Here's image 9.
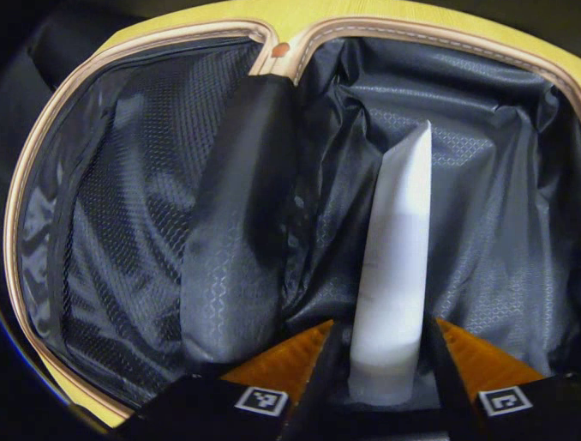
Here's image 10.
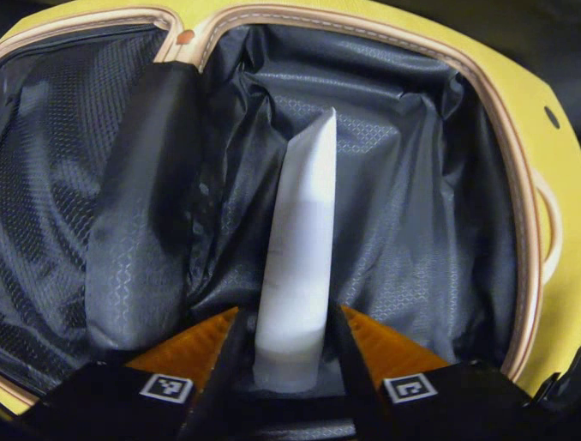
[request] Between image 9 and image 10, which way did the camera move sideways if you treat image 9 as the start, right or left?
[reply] Right.
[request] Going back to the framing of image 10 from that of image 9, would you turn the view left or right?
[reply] Right.
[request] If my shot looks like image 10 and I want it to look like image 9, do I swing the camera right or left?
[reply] Left.
